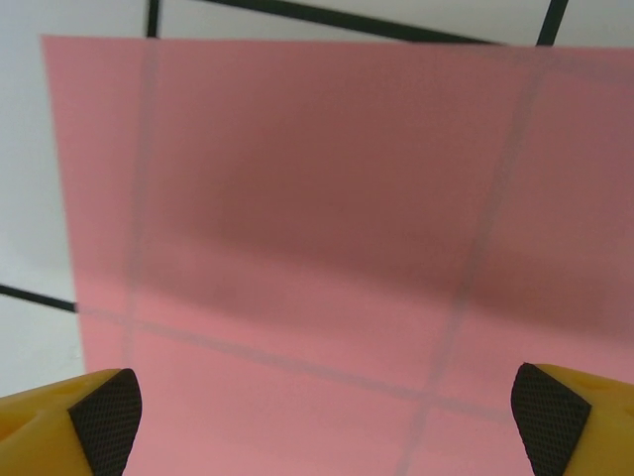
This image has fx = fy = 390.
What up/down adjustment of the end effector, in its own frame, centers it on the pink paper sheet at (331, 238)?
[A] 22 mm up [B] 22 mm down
A
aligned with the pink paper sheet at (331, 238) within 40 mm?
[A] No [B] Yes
B
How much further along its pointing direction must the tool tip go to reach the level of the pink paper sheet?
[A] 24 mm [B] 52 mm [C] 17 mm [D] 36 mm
D
